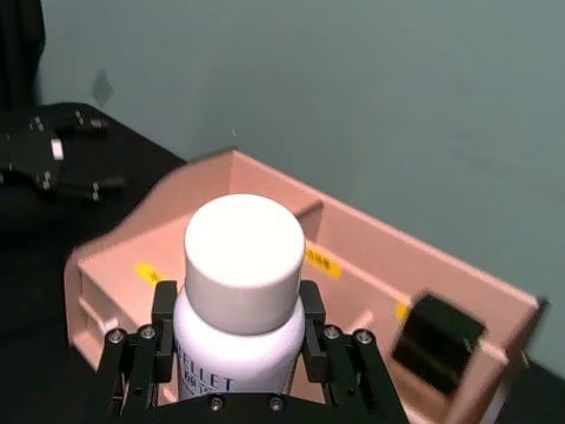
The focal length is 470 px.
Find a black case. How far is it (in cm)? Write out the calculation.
Location: (434, 339)
Opposite edges: (419, 377), (454, 306)
Apparent span = √((454 − 419)² + (377 − 306)²) = 79 px
Physical span ≈ 4.5 cm
Depth = focal length × physical span ÷ apparent span = 470 × 4.5 ÷ 79 = 26.8 cm
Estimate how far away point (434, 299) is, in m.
0.269
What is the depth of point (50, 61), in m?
1.004
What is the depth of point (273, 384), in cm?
13.4
